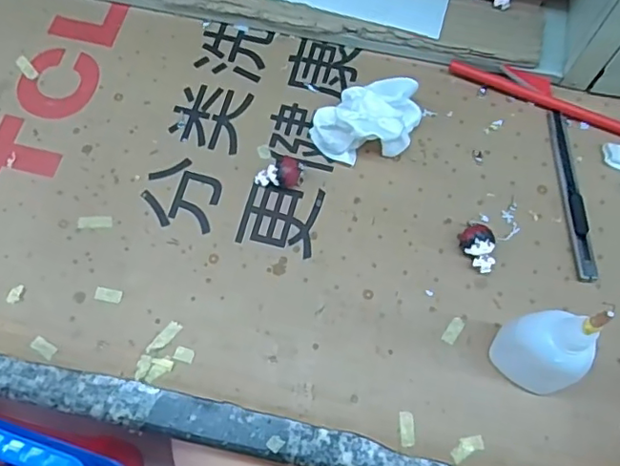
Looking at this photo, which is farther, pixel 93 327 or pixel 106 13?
pixel 106 13

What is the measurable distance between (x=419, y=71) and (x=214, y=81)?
0.149 m

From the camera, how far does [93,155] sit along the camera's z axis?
0.383 metres

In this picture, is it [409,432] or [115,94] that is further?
[115,94]

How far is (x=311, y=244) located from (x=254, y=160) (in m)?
0.072

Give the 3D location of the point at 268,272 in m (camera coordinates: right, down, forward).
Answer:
(-0.026, 0.025, 0.354)

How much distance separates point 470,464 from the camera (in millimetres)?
318

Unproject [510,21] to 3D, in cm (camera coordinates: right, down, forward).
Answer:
(14.8, -15.5, 41.8)

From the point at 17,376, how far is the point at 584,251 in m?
0.356

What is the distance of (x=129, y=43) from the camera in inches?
16.56

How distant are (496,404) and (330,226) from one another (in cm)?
14.5

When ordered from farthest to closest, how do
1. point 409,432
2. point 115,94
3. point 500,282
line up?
point 115,94
point 500,282
point 409,432

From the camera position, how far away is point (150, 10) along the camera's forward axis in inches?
16.93

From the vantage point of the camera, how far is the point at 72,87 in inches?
15.86

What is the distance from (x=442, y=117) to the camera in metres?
0.403

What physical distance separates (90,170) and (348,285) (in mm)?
187

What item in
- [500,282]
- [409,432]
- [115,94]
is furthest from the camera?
[115,94]

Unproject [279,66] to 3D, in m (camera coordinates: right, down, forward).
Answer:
(-0.022, -0.122, 0.416)

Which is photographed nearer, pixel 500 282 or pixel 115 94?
pixel 500 282

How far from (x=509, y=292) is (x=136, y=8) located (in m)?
0.339

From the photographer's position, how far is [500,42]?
0.412 metres

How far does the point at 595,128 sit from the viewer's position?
1.329ft

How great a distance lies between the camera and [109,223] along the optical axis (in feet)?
1.197
